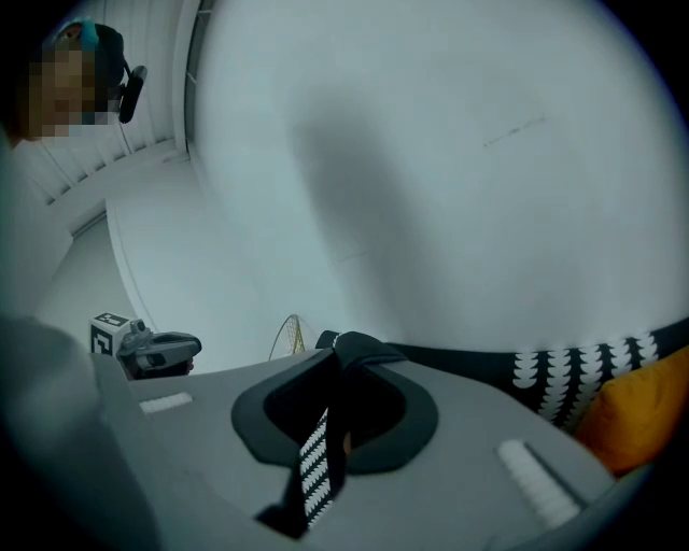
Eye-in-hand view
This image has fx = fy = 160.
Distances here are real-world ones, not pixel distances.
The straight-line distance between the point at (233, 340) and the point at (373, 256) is 1.632 m.
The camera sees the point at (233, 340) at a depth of 1.331 m.
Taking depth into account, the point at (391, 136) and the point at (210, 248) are 1.709 m apart.
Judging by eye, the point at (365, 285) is 0.466 m from the camera.
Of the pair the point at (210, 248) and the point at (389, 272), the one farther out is the point at (210, 248).
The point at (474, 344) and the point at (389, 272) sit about 0.277 m from each other.
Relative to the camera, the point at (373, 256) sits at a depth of 0.399 m.
